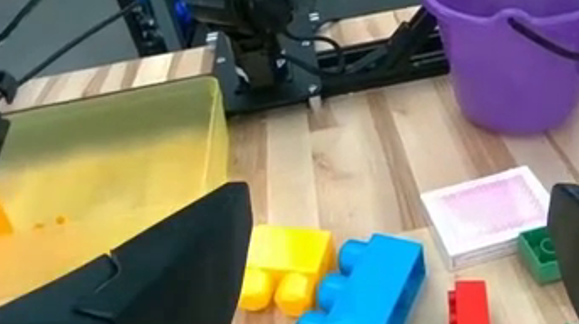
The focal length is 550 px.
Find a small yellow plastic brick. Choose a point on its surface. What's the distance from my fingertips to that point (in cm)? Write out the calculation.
Where the fingertips would meet: at (406, 211), depth ~ 11.0 cm
Small yellow plastic brick: at (291, 252), depth ~ 39.4 cm
Forward = object depth - fingertip depth = 39.4 - 11.0 = 28.4 cm
Right of the fingertips ~ -5.7 cm
Down from the fingertips ~ 7.9 cm
Distance = sqrt(forward**2 + right**2 + down**2) = sqrt(28.4**2 + (-5.7)**2 + 7.9**2) = 30.0 cm
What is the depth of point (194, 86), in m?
0.563
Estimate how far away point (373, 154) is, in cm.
52.1
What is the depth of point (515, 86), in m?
0.460
